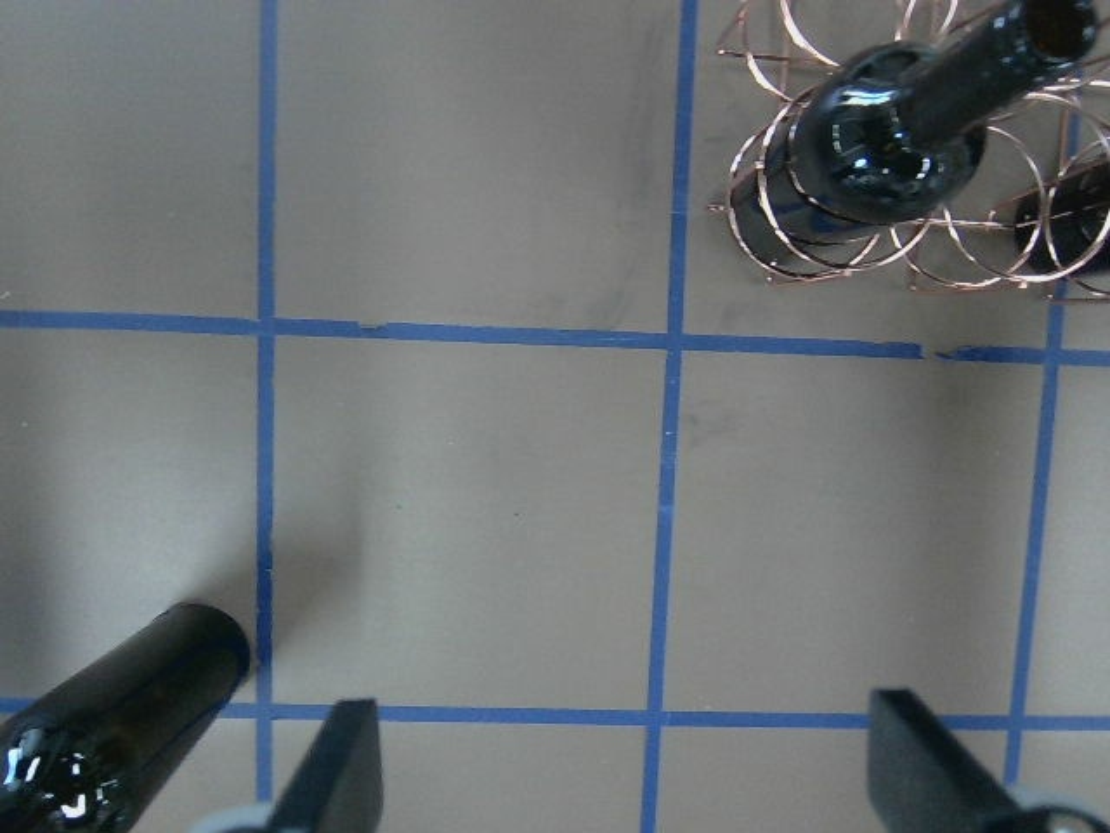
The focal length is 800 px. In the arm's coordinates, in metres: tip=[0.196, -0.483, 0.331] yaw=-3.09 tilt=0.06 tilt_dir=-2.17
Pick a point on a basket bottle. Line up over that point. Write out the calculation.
Basket bottle: pixel (887, 141)
Going straight down, the gripper lands at: (561, 486)
Offset right in the image ~ 0.119 m
Offset up in the image ~ 0.155 m
Image right, in the arm's axes = (cos(yaw), sin(yaw)) = (cos(-3.09), sin(-3.09)) = (-0.999, -0.052)
Image up, in the arm's axes = (-sin(yaw), cos(yaw)) = (0.052, -0.999)
Move = offset right * image right + offset up * image up = 0.119 * (-0.999, -0.052) + 0.155 * (0.052, -0.999) = (-0.111, -0.161) m
New position = tip + move = (0.196, -0.483) + (-0.111, -0.161) = (0.085, -0.644) m
Length of the move = sqrt((-0.111)**2 + (-0.161)**2) = 0.196 m
Already lined up (within 0.02 m)? 0.196 >= 0.02, so no
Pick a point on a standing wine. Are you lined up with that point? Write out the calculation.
Standing wine: pixel (103, 738)
Going straight down, the gripper lands at: (561, 486)
Offset right in the image ~ -0.203 m
Offset up in the image ~ -0.085 m
Image right, in the arm's axes = (cos(yaw), sin(yaw)) = (cos(-3.09), sin(-3.09)) = (-0.999, -0.052)
Image up, in the arm's axes = (-sin(yaw), cos(yaw)) = (0.052, -0.999)
Move = offset right * image right + offset up * image up = -0.203 * (-0.999, -0.052) + (-0.085) * (0.052, -0.999) = (0.198, 0.095) m
New position = tip + move = (0.196, -0.483) + (0.198, 0.095) = (0.394, -0.388) m
Length of the move = sqrt(0.198**2 + 0.095**2) = 0.220 m
Lined up (within 0.02 m)? 0.220 >= 0.02, so no
